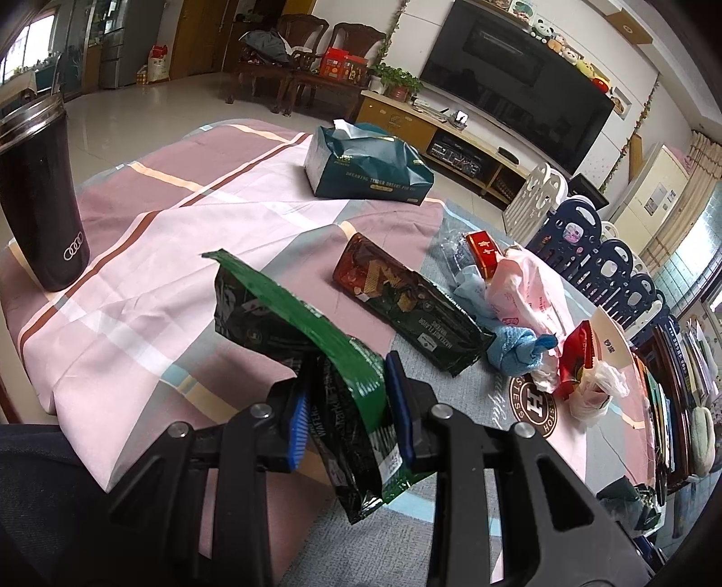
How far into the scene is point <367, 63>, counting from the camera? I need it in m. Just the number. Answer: 1.90
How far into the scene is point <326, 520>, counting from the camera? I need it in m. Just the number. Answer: 0.12
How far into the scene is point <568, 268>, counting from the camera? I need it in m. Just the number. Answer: 1.27
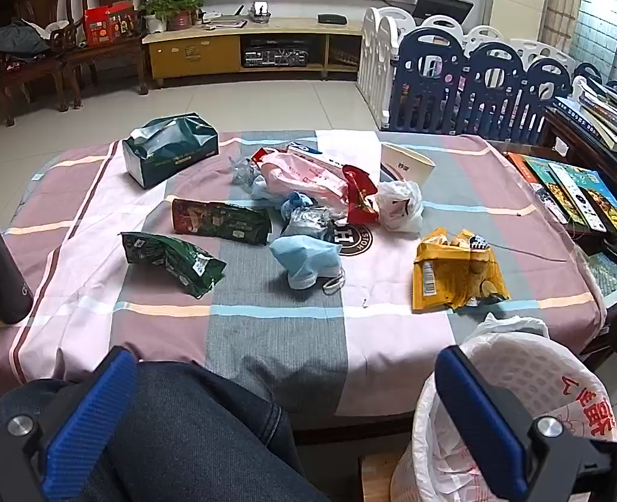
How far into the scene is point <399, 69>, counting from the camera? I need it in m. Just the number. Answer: 1.57
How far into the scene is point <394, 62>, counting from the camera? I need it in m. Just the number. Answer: 1.56
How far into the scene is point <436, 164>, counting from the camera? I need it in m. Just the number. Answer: 0.69
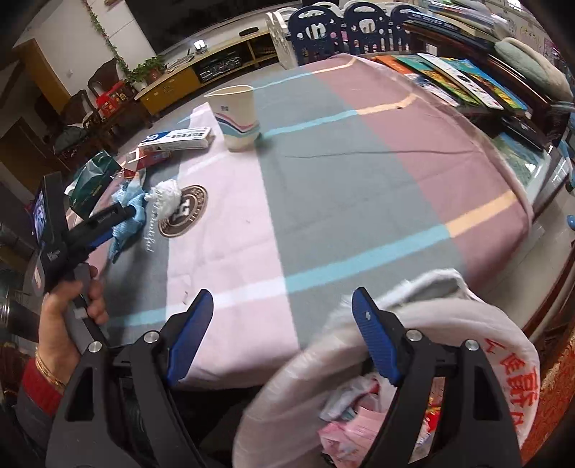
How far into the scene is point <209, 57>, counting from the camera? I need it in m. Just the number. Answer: 1.55
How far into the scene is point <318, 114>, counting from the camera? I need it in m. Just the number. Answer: 0.29
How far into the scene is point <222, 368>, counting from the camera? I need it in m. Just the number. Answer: 0.16
